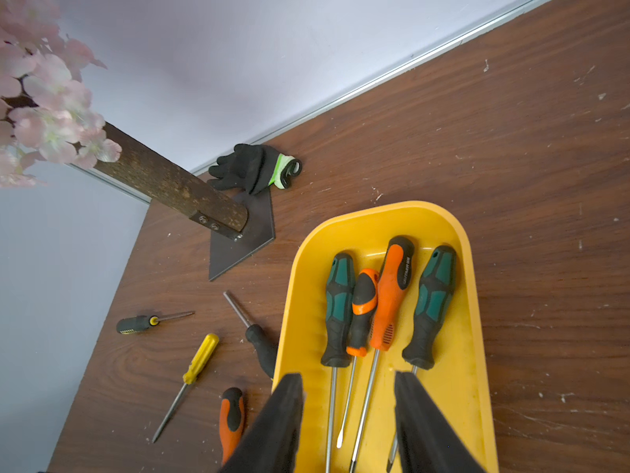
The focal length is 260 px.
- the point at x=457, y=18 to the point at x=361, y=372 depth separation: 9.1 centimeters
- the point at x=130, y=313 to the point at x=265, y=291 depth separation: 22.1 centimeters
- the point at x=497, y=82 to the point at x=347, y=364 depth separation: 3.9 centimeters
- lens-to-point at x=426, y=58 distance: 37.1 centimeters
- true distance the point at x=497, y=82 to the point at x=347, y=364: 33.7 centimeters
